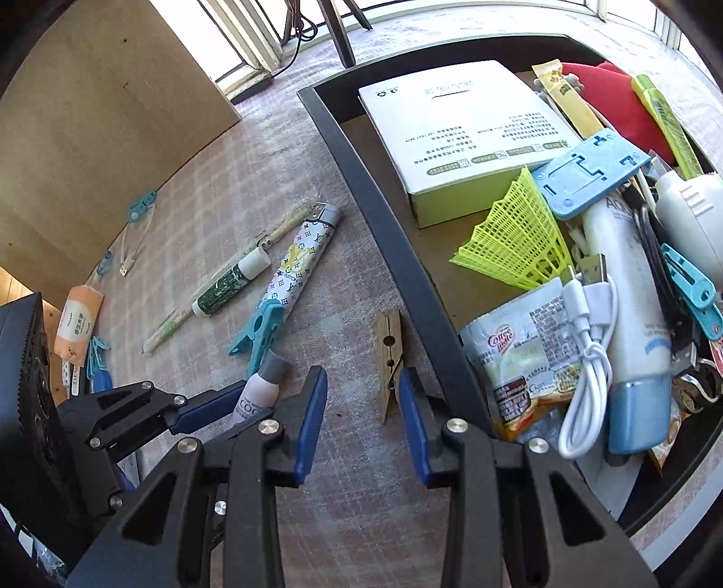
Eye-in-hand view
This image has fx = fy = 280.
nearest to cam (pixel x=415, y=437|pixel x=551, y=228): pixel x=415, y=437
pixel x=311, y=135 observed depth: 8 in
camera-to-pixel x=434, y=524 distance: 4 in
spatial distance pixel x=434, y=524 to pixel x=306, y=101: 11 in
